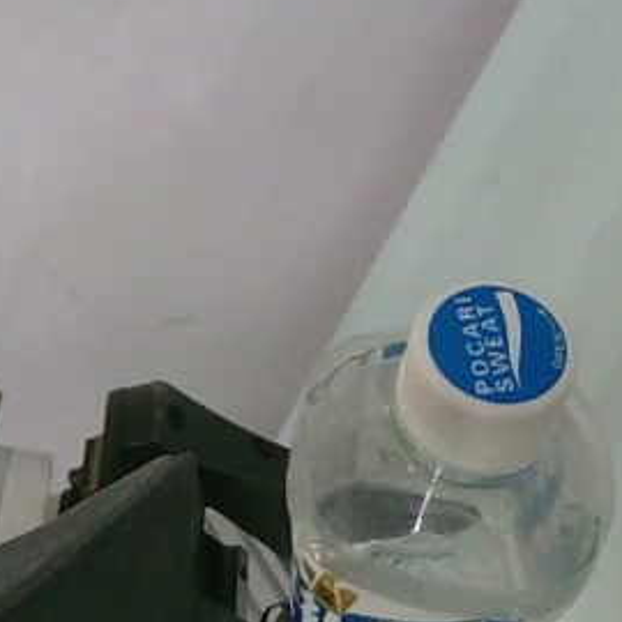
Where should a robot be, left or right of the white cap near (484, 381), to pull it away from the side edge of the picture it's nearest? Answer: left
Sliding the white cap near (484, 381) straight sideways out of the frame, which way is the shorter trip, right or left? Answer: right
